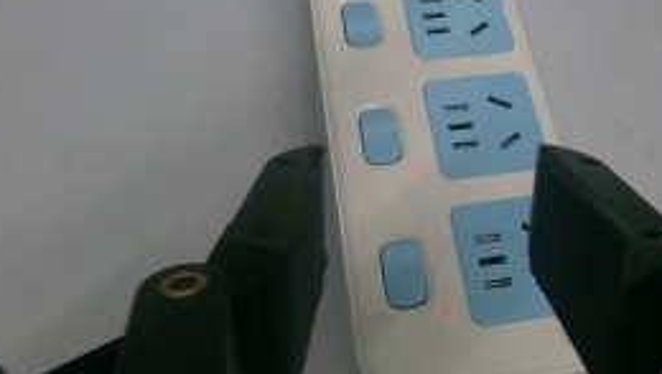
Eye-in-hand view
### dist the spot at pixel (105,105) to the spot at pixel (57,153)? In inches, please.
about 0.9 inches

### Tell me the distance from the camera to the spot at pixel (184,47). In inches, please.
about 8.3 inches

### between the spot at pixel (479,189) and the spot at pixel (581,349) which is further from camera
the spot at pixel (479,189)

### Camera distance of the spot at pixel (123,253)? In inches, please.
about 7.3 inches

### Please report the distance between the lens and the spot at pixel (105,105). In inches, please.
about 8.0 inches

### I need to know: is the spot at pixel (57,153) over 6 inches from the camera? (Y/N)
Y

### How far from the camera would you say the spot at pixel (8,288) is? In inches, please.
about 7.1 inches

